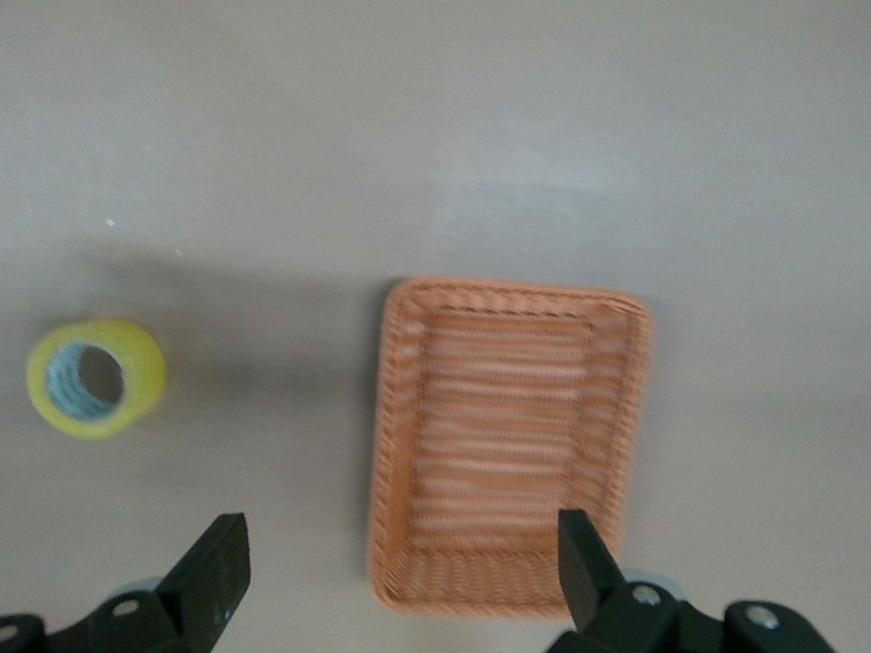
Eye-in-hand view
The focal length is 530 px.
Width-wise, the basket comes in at 24 centimeters.
